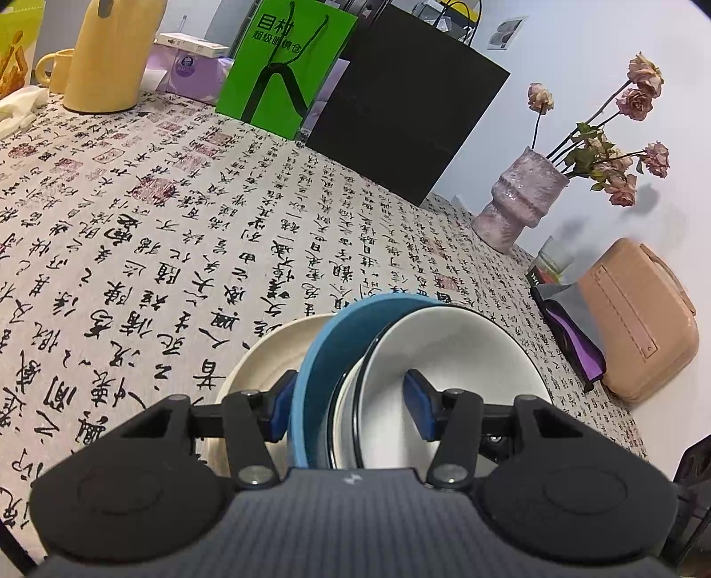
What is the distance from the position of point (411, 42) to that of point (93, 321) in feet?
2.067

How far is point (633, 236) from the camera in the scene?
667mm

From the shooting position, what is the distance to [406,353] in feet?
0.494

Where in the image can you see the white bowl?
(453, 351)

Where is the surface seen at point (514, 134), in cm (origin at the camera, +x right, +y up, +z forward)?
(81.3, 81.4, 139.4)

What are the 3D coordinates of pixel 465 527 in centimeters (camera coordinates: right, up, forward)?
(1.9, -3.9, 4.4)

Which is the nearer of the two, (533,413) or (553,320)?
(533,413)

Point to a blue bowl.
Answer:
[311, 387]

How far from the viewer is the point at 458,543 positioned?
4.0 cm

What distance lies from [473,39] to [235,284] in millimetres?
3309

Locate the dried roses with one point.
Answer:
(635, 104)

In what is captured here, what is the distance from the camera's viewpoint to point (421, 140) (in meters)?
0.573

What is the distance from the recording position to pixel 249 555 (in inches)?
1.47

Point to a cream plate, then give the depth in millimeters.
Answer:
(262, 360), 195 millimeters

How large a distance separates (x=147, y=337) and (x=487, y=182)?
5.410 feet

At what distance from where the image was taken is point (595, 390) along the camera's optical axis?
0.502 meters

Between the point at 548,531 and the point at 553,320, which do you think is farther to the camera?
the point at 553,320

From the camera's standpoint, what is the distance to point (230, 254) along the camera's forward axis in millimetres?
293

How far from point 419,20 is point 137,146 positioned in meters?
0.520

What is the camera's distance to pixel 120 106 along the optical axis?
1.224 ft

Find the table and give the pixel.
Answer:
(178, 222)

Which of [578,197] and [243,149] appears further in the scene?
[578,197]
